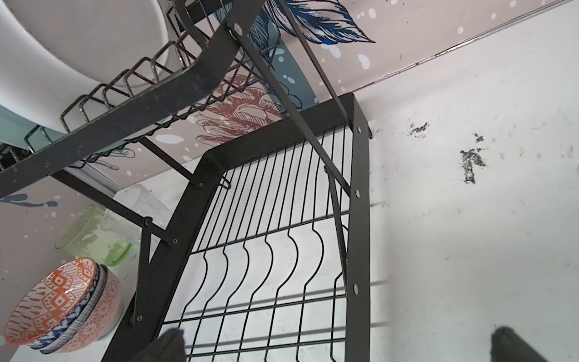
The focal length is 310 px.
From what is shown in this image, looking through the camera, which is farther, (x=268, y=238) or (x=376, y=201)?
(x=268, y=238)

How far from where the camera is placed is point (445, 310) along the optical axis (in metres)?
0.250

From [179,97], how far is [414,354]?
0.824 ft

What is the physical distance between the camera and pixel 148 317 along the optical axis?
42.1cm

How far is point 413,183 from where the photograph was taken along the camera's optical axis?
0.346 m

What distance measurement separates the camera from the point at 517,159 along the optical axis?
28.5cm

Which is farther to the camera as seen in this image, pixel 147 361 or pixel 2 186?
pixel 2 186

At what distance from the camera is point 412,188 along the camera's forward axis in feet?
1.124

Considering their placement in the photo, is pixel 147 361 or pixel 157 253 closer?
pixel 147 361

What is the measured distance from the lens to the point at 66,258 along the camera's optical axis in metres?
0.817

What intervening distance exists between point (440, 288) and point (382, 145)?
204mm

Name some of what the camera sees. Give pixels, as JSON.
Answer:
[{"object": "clear tumbler", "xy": [151, 201]}]

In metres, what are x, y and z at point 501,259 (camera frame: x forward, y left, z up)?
(0.244, -0.184, -0.065)

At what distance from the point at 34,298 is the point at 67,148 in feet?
1.319

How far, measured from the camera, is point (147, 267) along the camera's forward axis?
43.6 cm

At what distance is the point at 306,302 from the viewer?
327mm

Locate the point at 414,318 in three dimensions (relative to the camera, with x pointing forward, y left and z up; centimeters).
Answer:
(26.2, -11.1, -11.3)

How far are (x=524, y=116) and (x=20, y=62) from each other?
0.443m
